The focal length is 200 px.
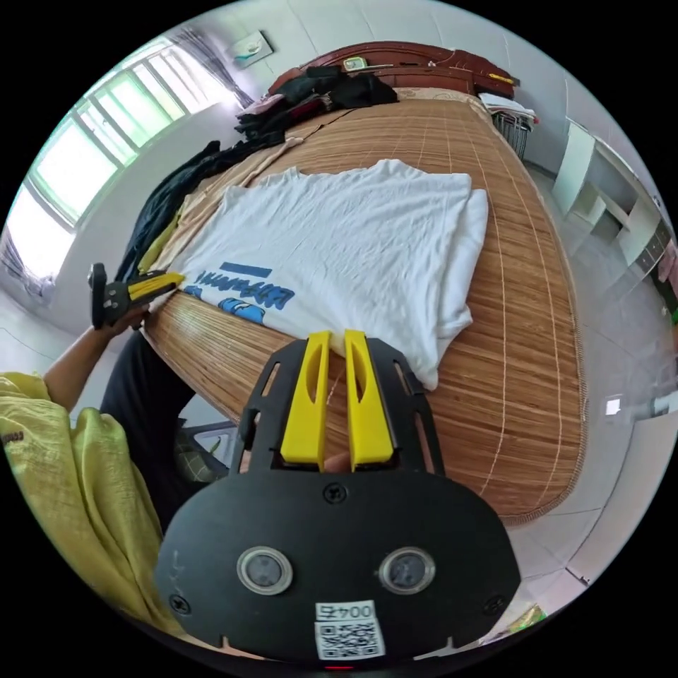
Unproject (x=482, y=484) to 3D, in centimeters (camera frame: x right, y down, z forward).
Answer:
(15.0, 14.8, 14.3)

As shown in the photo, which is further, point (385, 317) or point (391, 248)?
point (391, 248)

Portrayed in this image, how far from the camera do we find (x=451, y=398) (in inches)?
7.43

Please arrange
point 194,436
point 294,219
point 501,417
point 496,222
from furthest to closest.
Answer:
point 194,436 > point 294,219 > point 496,222 > point 501,417

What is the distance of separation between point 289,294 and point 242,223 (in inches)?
15.87

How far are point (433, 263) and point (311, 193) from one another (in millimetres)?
410

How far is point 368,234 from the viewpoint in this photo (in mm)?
330

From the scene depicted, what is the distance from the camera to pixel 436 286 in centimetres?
23.7

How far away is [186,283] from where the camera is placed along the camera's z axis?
1.415ft

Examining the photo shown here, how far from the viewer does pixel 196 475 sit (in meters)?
0.357

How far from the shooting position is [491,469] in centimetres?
14.6

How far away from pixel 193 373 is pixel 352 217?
44.0 centimetres

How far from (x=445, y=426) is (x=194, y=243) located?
2.802 feet

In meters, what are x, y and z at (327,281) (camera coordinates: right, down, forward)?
(-0.021, -0.101, 0.307)

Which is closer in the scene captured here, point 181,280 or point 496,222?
point 496,222

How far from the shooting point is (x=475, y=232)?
0.262m

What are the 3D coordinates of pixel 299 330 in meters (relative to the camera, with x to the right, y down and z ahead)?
(-0.054, -0.018, 0.257)

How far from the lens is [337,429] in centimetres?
20.0

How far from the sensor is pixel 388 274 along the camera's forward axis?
0.905ft

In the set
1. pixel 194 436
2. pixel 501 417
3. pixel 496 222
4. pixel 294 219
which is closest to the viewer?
pixel 501 417

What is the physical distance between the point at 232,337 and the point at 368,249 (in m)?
0.273

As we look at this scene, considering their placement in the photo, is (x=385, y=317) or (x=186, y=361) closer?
(x=385, y=317)

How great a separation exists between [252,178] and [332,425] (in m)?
0.980
